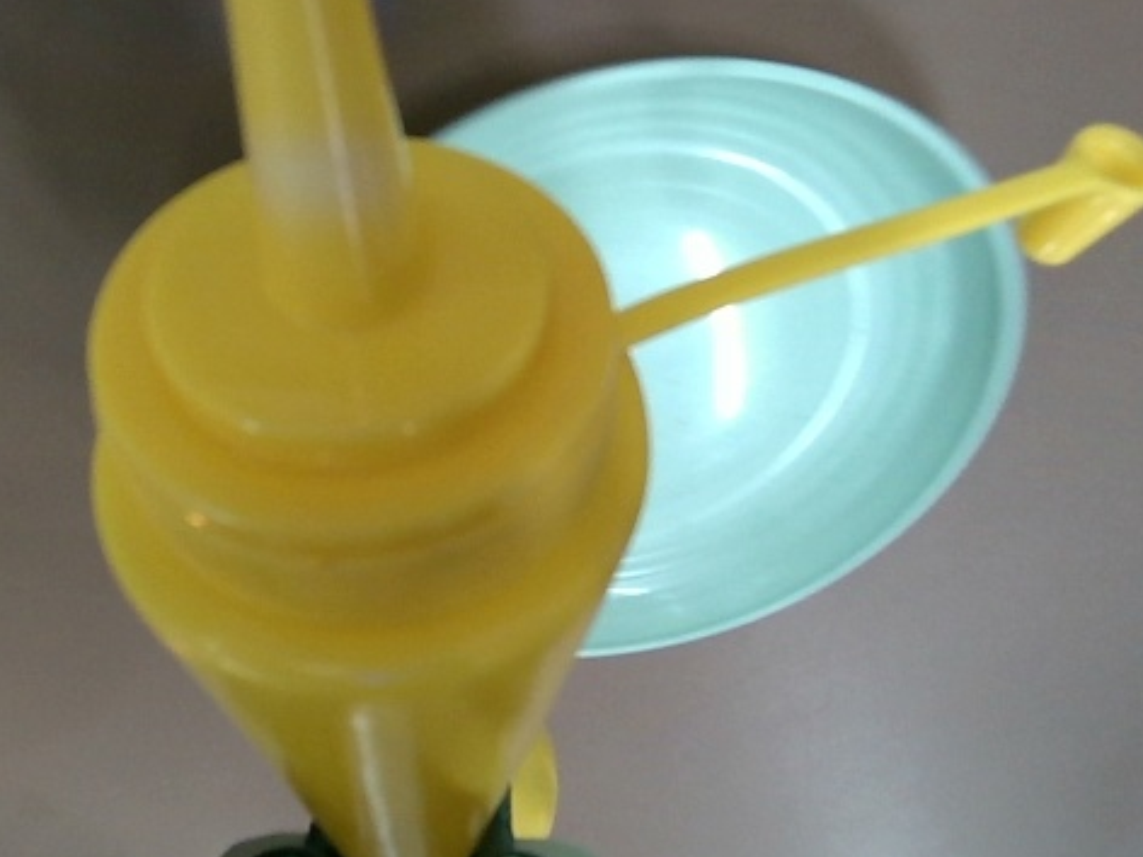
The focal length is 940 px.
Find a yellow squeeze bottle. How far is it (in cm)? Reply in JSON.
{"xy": [369, 468], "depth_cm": 6.7}
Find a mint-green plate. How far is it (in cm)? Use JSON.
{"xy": [819, 407], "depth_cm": 27.9}
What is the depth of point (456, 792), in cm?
10.2
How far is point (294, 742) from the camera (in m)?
0.085
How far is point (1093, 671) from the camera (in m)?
0.426
